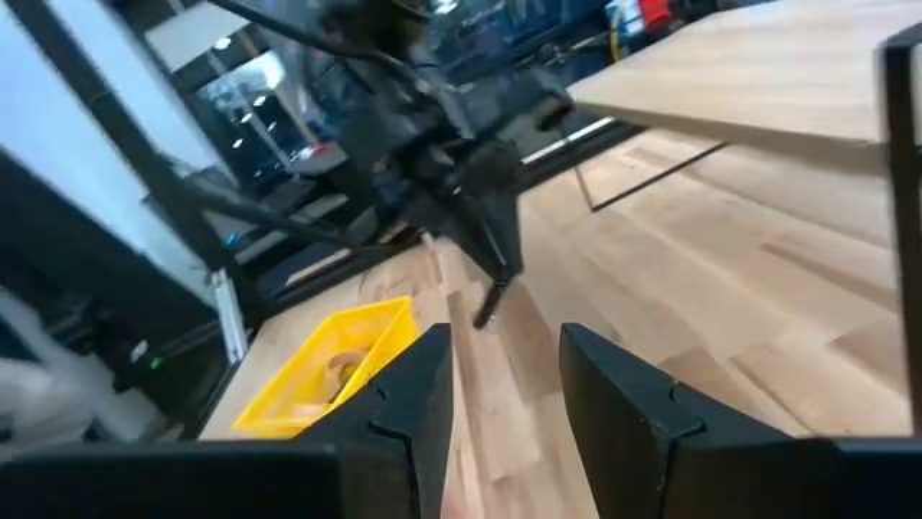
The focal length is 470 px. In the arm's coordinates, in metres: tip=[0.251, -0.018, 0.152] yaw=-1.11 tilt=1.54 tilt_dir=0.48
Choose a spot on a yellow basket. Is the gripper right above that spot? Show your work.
Yellow basket: pixel (290, 387)
Spot straight below the gripper: below the picture
Gap right in the picture ≈ -0.257 m
Gap up in the picture ≈ 0.262 m
Picture right, in the arm's axes = (cos(yaw), sin(yaw)) = (cos(-1.11), sin(-1.11)) = (0.445, -0.896)
Picture up, in the arm's axes = (-sin(yaw), cos(yaw)) = (0.896, 0.445)
Move = gap right · picture right + gap up · picture up = -0.257 · (0.445, -0.896) + 0.262 · (0.896, 0.445) = (0.120, 0.347) m
Target = tip + move = (0.251, -0.018) + (0.120, 0.347) = (0.371, 0.329) m
Length of the move = √(0.120² + 0.347²) = 0.367 m
Lined up (within 0.02 m)? 0.367 ≥ 0.02, so no
